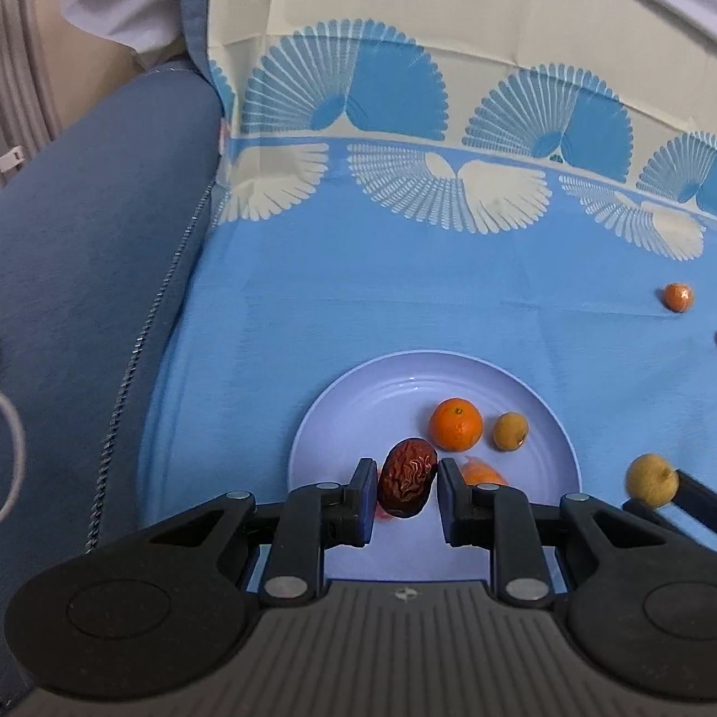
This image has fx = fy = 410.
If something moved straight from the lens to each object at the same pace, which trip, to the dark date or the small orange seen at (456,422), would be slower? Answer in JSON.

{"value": "the small orange"}

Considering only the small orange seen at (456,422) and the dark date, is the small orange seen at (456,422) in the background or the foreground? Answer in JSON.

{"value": "the background"}

